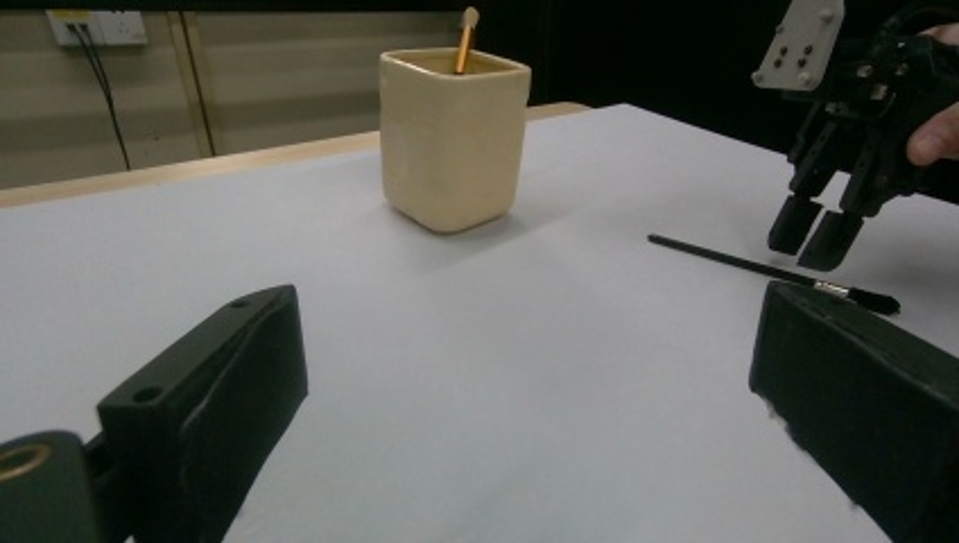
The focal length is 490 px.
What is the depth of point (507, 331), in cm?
26.8
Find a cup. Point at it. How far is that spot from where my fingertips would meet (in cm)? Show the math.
Where the fingertips would meet: at (525, 300), depth ≈ 11.2 cm
Cup: at (453, 136), depth ≈ 30.3 cm
Forward = object depth − fingertip depth = 30.3 − 11.2 = 19.1 cm
Right of the fingertips ≈ -2.6 cm
Down from the fingertips ≈ -9.0 cm
Distance = √(forward² + right² + down²) = √(19.1² + (-2.6)² + (-9.0)²) = 21.3 cm
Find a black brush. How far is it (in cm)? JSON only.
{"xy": [749, 265], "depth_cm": 34.4}
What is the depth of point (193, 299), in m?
0.27
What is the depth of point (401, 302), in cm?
28.2
